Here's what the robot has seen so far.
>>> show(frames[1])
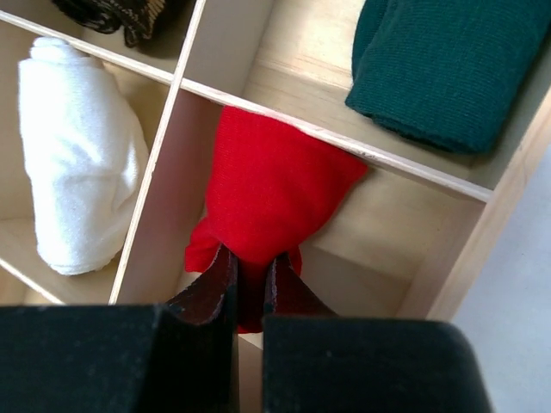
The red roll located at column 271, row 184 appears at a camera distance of 11 cm.
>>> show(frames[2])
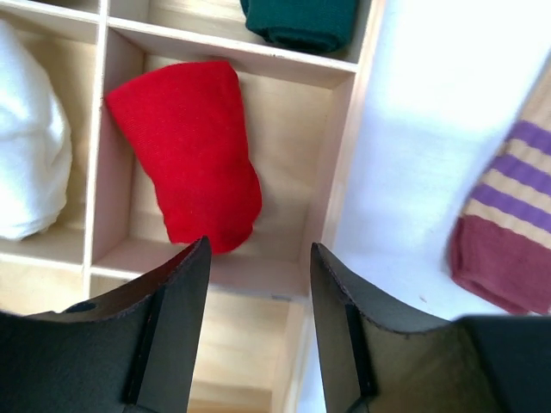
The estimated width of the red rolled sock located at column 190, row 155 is 5 cm.
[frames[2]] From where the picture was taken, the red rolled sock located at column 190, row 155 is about 16 cm away.
